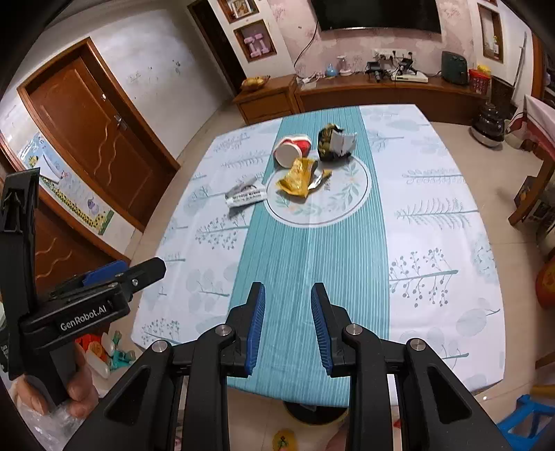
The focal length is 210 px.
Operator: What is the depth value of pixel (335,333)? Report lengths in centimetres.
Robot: From the lens, pixel (335,333) is about 7.7cm away.
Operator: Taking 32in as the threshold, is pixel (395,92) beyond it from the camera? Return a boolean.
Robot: True
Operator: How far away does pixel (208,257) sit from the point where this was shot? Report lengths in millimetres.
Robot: From the lens, pixel (208,257) is about 355mm away.
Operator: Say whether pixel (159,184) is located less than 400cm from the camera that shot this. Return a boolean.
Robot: True
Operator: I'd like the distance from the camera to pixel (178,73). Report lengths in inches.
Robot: The camera is separated from pixel (178,73) by 80.6in.
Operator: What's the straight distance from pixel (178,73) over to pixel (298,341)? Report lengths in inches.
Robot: The 3D distance between pixel (178,73) and pixel (298,341) comes to 130.7in.
